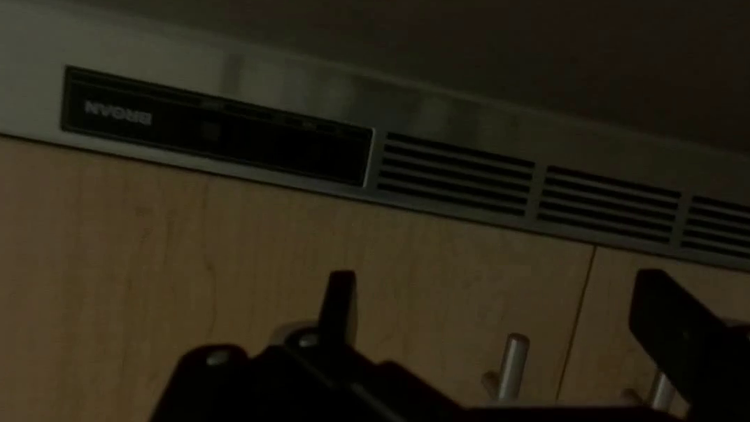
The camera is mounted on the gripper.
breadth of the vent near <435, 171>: 0.029 metres
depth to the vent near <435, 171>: 0.266 metres
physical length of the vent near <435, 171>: 0.081 metres
